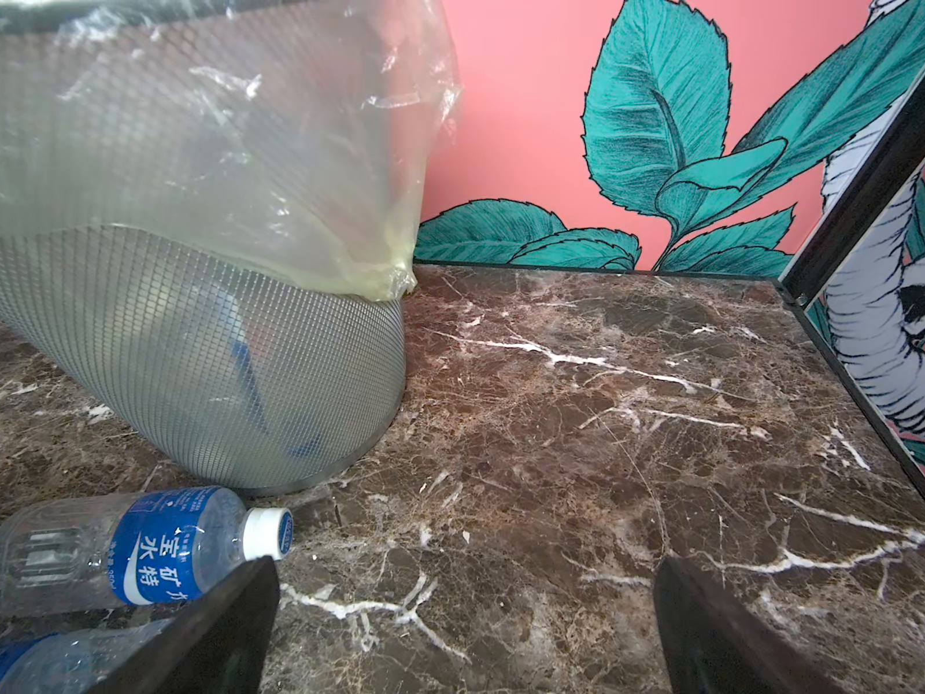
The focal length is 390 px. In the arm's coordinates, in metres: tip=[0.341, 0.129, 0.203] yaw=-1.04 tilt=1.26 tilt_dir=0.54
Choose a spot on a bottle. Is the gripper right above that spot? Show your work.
Bottle: pixel (99, 553)
Going straight down, the gripper lands: below the image
Offset right in the image: about -0.211 m
Offset up in the image: about 0.055 m
Image right, in the arm's axes = (cos(yaw), sin(yaw)) = (cos(-1.04), sin(-1.04)) = (0.506, -0.862)
Image up, in the arm's axes = (-sin(yaw), cos(yaw)) = (0.862, 0.506)
Move = offset right * image right + offset up * image up = -0.211 * (0.506, -0.862) + 0.055 * (0.862, 0.506) = (-0.059, 0.210) m
Goal = tip + move = (0.341, 0.129) + (-0.059, 0.210) = (0.282, 0.339) m
Length of the move = sqrt((-0.059)^2 + 0.210^2) = 0.218 m
Lined up (within 0.02 m)? 0.218 >= 0.02, so no
